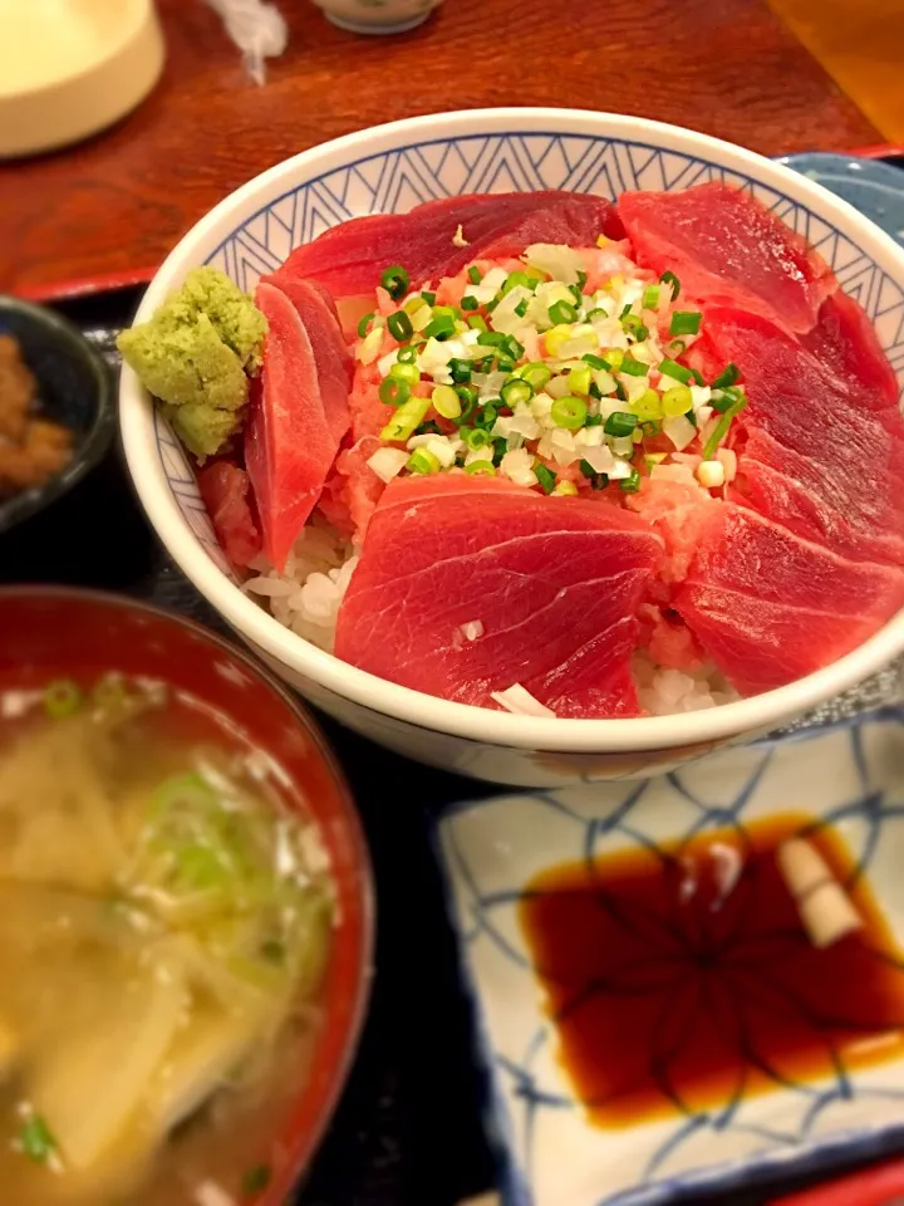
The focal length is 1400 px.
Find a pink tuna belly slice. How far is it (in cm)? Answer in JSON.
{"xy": [437, 233], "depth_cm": 29.0}
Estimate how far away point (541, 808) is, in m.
0.274
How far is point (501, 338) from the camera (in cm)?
26.6
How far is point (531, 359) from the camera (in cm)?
26.9
